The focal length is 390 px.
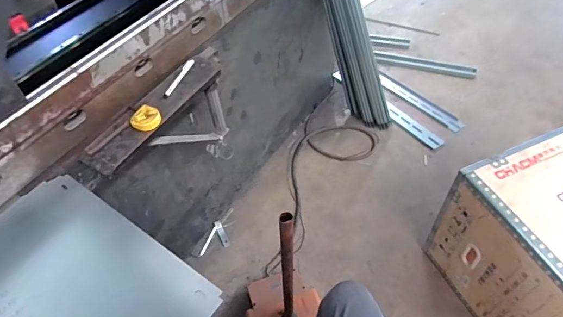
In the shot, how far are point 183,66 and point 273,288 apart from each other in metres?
0.713

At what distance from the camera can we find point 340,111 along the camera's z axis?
2052 mm

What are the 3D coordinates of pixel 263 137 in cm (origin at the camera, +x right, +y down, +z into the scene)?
(-7.7, -8.8, 165.3)

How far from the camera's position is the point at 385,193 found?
168.9 cm

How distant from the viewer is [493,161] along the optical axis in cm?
111.9

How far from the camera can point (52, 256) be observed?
829 mm

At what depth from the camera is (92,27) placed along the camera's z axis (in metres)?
1.088

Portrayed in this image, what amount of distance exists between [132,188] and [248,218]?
60.6cm

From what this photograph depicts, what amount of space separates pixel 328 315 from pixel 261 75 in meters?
0.941

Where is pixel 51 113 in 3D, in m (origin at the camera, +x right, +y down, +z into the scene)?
(-0.447, -0.087, 0.761)

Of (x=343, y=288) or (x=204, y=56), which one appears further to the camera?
(x=204, y=56)

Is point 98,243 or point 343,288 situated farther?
point 98,243

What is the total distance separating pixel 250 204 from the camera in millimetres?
1618

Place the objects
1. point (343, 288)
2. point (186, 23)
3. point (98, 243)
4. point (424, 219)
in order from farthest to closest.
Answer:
point (424, 219) > point (186, 23) > point (98, 243) > point (343, 288)

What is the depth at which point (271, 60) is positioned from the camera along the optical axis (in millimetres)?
1481

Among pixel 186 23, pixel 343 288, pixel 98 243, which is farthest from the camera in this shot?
pixel 186 23

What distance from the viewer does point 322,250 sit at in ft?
4.691

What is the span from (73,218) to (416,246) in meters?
1.142

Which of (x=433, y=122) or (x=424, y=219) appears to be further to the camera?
(x=433, y=122)

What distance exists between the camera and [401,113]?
2.026 meters

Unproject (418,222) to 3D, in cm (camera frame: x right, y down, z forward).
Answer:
(54.5, 25.5, 157.1)

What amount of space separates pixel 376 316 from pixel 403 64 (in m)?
2.042

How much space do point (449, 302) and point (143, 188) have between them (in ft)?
3.432
